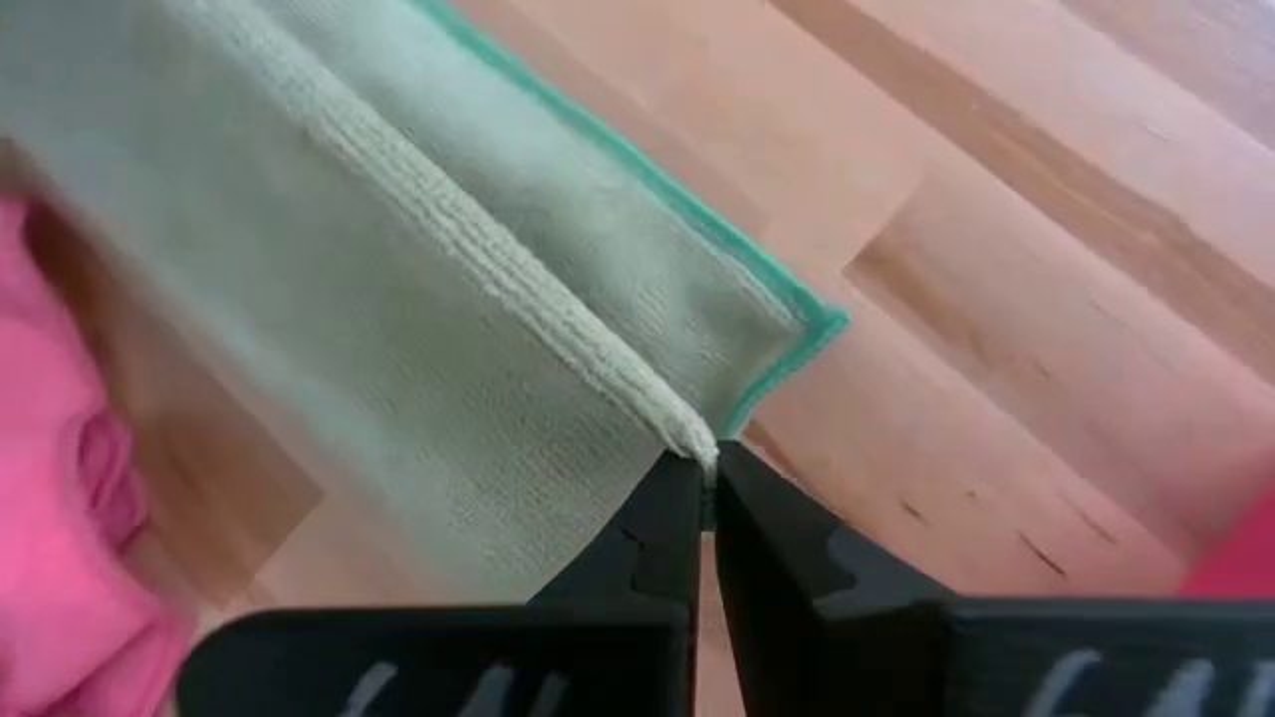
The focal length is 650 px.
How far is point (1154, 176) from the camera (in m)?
0.16
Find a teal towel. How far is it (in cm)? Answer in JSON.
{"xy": [481, 297], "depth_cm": 15.8}
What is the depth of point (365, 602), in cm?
16.8
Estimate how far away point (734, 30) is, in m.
0.17
